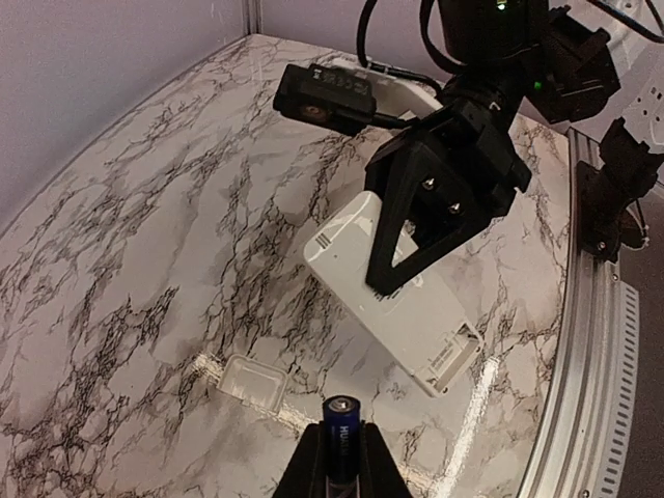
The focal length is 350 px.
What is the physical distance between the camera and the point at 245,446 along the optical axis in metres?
0.256

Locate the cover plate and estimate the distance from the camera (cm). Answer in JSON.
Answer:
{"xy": [252, 383], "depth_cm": 28.4}

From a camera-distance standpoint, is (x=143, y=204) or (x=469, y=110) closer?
(x=469, y=110)

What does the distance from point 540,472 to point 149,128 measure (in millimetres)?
668

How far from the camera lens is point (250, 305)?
1.073 ft

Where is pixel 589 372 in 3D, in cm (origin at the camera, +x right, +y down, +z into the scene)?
(27.3, 12.6, 29.9)

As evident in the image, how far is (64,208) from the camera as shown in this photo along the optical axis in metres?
0.381

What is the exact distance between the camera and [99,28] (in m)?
0.383

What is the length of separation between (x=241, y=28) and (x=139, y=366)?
2.426 ft

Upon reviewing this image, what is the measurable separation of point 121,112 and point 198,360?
1.588 ft

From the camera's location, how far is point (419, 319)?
0.200 m

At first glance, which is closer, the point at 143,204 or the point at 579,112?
the point at 579,112

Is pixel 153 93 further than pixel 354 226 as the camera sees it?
Yes

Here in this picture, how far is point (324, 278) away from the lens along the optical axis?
0.180m

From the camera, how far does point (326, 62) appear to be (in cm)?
59.5

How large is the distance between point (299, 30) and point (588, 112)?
66.8cm

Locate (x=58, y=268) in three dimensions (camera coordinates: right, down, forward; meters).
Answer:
(-0.339, 0.014, 0.331)

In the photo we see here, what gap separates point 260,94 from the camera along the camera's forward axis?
1.714ft

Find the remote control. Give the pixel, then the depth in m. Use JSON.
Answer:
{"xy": [415, 311], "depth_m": 0.198}
